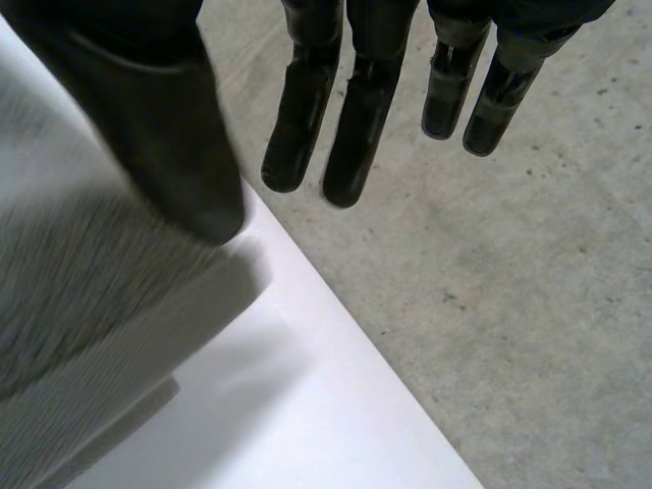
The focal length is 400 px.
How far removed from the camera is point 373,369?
0.437 m

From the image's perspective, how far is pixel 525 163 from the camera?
1.455 ft

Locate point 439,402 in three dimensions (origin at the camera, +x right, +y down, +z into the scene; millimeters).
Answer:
(138, 190, 469)

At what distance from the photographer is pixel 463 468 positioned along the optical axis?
1.466ft

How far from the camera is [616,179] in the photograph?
41.7 centimetres

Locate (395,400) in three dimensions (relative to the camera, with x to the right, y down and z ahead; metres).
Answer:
(0.079, 0.171, 0.429)

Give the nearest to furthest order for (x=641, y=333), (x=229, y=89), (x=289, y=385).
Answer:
(x=289, y=385)
(x=641, y=333)
(x=229, y=89)

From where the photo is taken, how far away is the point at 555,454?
433 millimetres

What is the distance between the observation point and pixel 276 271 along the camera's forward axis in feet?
1.375

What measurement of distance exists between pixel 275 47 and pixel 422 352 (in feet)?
1.431

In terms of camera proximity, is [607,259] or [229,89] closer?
[607,259]

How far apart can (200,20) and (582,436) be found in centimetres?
70.8

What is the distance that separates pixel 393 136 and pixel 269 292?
0.249 m

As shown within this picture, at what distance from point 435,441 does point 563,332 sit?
183mm

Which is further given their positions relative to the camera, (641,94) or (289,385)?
(641,94)

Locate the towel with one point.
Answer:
(71, 306)

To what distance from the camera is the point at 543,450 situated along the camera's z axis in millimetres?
437

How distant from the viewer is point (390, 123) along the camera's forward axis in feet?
1.603
